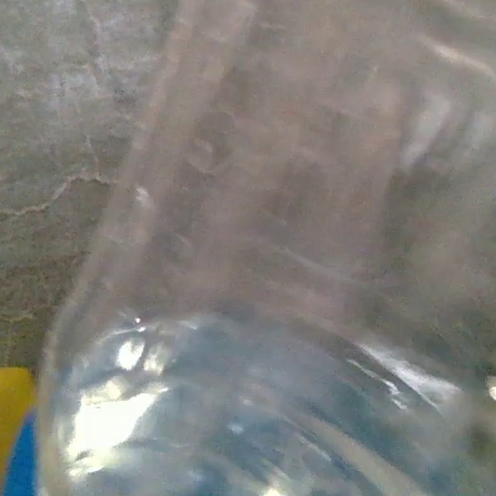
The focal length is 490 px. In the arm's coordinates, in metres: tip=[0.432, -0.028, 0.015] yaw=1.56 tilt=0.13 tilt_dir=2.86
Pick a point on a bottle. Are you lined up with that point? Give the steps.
Bottle: pixel (381, 145)
Where the gripper would land: (251, 378)
Offset right in the image ≈ 0.022 m
Offset up in the image ≈ 0.044 m
Image right, in the arm's axes = (cos(yaw), sin(yaw)) = (cos(1.56), sin(1.56)) = (0.011, 1.000)
Image up, in the arm's axes = (-sin(yaw), cos(yaw)) = (-1.000, 0.011)
Move = offset right · image right + offset up · image up = 0.022 · (0.011, 1.000) + 0.044 · (-1.000, 0.011) = (-0.044, 0.022) m
Goal = tip + move = (0.432, -0.028) + (-0.044, 0.022) = (0.388, -0.006) m
Length of the move = √((-0.044)² + 0.022²) = 0.049 m
Lined up (within 0.02 m)? 0.049 ≥ 0.02, so no
